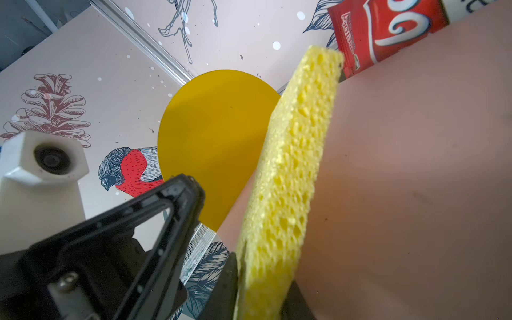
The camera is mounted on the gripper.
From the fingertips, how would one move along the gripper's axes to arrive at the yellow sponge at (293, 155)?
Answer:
right 0.016 m, then up 0.057 m, then back 0.000 m
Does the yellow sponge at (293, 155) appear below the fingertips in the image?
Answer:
no
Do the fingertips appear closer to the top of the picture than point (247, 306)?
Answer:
yes
